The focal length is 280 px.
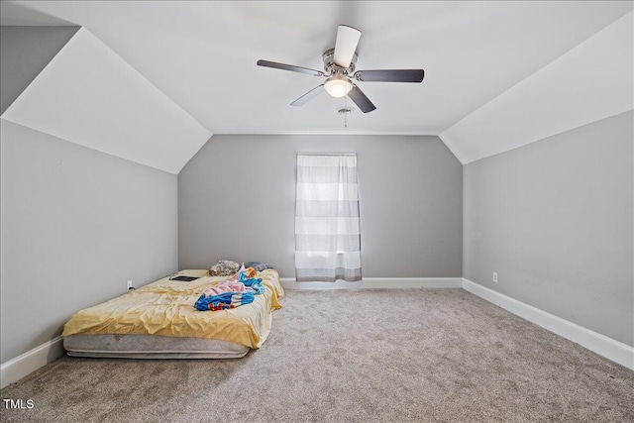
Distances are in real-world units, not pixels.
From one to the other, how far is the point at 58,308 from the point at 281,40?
282 centimetres

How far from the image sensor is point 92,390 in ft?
6.07

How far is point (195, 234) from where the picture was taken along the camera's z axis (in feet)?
14.2

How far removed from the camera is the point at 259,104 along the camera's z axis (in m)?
3.16

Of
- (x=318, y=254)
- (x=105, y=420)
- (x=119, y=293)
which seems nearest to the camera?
(x=105, y=420)

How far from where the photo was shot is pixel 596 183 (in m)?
2.37

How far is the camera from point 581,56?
2049 millimetres

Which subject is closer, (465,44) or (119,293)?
(465,44)

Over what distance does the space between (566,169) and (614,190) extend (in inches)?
19.0

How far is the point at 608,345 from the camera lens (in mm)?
2238

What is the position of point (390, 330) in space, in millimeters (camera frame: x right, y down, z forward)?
(750, 1209, 2807)

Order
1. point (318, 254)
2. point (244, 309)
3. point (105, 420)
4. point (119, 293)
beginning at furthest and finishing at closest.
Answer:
1. point (318, 254)
2. point (119, 293)
3. point (244, 309)
4. point (105, 420)

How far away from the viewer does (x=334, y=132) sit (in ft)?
13.9

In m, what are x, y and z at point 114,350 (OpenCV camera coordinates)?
(-1.65, 1.13, 2.25)

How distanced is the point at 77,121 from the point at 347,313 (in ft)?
10.7

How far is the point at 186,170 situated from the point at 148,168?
0.75 metres

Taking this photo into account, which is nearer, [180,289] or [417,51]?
[417,51]

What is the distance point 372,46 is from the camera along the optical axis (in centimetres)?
208

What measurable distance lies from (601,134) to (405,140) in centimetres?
235

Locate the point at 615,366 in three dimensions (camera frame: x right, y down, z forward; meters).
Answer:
(2.30, 1.19, 2.13)

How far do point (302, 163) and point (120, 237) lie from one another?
2.53m

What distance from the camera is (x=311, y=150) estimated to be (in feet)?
14.4
